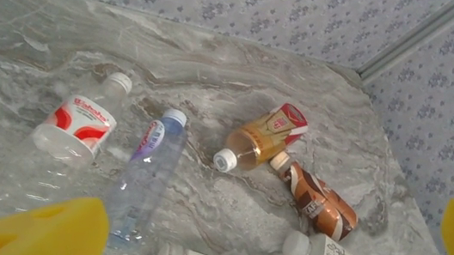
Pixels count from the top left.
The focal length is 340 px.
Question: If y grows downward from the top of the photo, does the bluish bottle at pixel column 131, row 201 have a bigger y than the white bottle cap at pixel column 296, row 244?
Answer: No

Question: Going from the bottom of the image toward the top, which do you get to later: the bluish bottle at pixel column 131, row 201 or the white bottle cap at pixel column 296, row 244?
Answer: The bluish bottle

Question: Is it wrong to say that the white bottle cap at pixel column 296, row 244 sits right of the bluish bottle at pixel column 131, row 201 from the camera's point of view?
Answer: No

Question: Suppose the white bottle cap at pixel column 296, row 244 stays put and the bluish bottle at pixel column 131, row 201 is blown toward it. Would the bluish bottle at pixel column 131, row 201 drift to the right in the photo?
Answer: Yes

